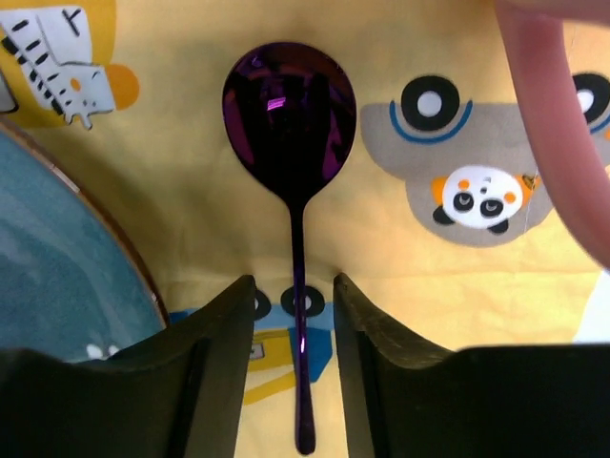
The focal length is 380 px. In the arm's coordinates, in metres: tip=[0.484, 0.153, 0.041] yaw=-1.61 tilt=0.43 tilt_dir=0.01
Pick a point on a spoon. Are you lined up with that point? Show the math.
Spoon: pixel (289, 100)
Going straight down, the gripper lands at: (294, 276)
Offset right in the image: about 0.000 m
Offset up in the image: about 0.068 m
Image right, in the arm's axes = (cos(yaw), sin(yaw)) = (cos(-1.61), sin(-1.61)) = (-0.039, -0.999)
Image up, in the arm's axes = (-sin(yaw), cos(yaw)) = (0.999, -0.039)
Move = offset right * image right + offset up * image up = 0.000 * (-0.039, -0.999) + 0.068 * (0.999, -0.039) = (0.068, -0.003) m
Target = tip + move = (0.484, 0.153) + (0.068, -0.003) = (0.552, 0.150) m
Distance to move = sqrt(0.068^2 + (-0.003)^2) = 0.068 m
Lined up (within 0.02 m)? 0.068 >= 0.02, so no
